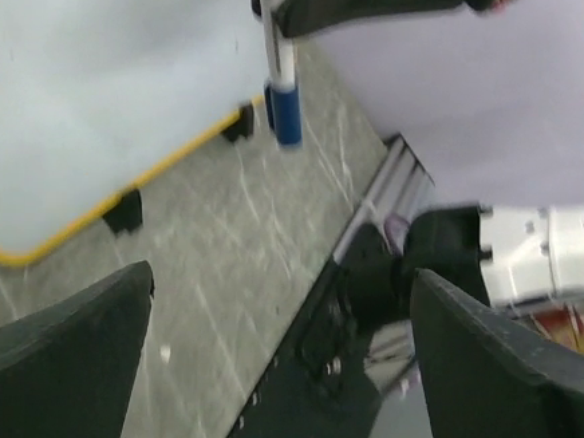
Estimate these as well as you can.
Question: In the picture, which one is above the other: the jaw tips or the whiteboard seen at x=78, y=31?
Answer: the whiteboard seen at x=78, y=31

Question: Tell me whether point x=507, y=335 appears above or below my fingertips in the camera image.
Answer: below

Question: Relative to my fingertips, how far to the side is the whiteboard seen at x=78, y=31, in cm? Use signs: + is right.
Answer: -11.7

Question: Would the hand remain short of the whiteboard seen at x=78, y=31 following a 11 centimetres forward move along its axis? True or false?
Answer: true

